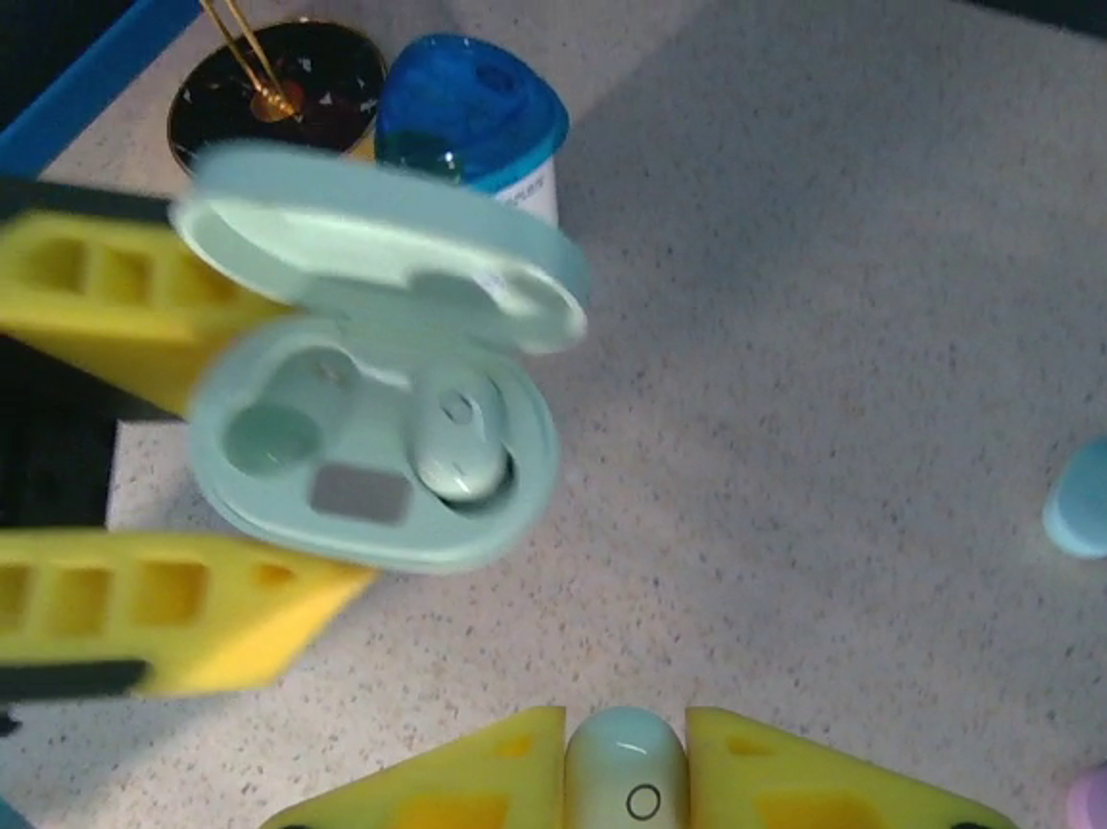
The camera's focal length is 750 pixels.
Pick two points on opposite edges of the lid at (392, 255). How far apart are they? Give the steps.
Physical size ≈ 5.8 cm
Edge pixels: (171, 206), (586, 298)
Size in the image = √((586 − 171)² + (298 − 206)²) = 425 px
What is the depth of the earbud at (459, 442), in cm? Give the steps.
Physical size ≈ 2.3 cm
Edge pixels: (459, 365), (459, 501)
Size in the image = 501 − 365 = 136 px
Depth = focal length × physical size / size in the image = 750 × 2.3 / 136 = 12.7 cm
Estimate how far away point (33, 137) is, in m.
0.547
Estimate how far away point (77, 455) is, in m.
0.164
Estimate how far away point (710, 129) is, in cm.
48.1
